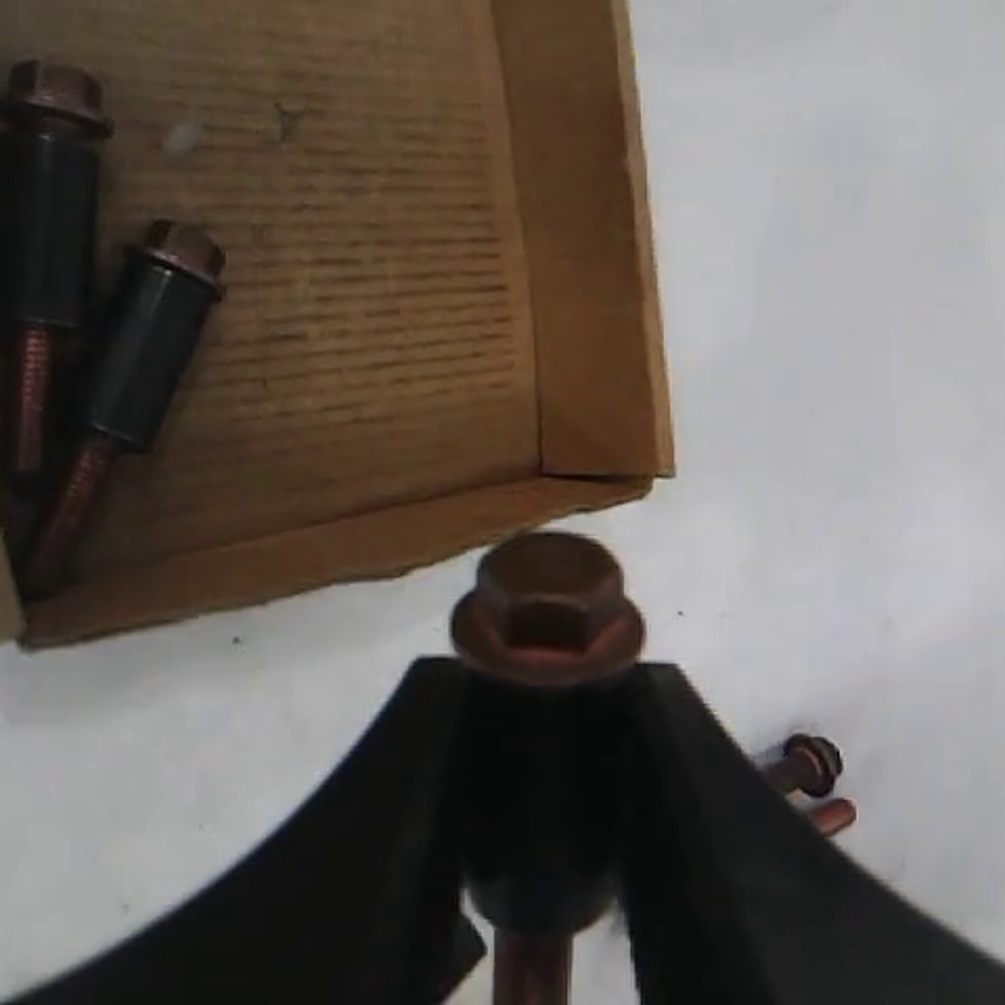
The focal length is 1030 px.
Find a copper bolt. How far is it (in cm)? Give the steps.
Pixel: (47, 560)
Edge pixels: (32, 595), (102, 438)
Apparent size = sqrt((102 - 32)^2 + (595 - 438)^2) = 172 px
Actual size ≈ 3.2 cm
Depth = focal length * actual size / apparent size = 1030 * 3.2 / 172 = 19.2 cm
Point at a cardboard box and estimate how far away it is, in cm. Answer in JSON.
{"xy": [423, 382], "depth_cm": 25.6}
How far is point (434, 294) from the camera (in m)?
0.259
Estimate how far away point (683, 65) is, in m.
0.321
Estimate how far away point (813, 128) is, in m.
0.362
